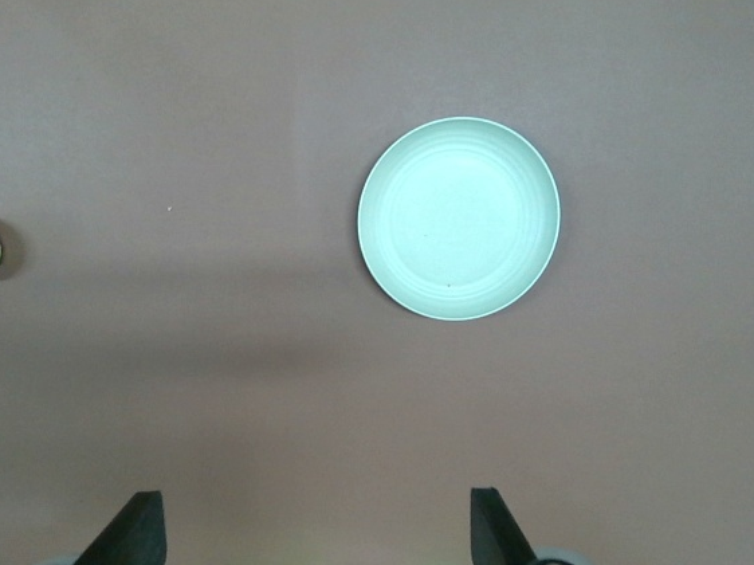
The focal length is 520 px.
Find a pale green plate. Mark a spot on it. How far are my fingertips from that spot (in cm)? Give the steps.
Where the fingertips would meet: pixel (317, 498), depth ≈ 16.4 cm
Pale green plate: pixel (460, 206), depth ≈ 59.3 cm
Ahead = object depth − fingertip depth = 59.3 − 16.4 = 42.9 cm
Right of the fingertips ≈ 13.5 cm
Down from the fingertips ≈ -17.8 cm
Total distance = √(ahead² + right² + down²) = √(42.9² + 13.5² + (-17.8)²) = 48.4 cm
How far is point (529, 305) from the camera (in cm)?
61.8
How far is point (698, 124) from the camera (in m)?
0.566
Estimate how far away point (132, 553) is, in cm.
12.7
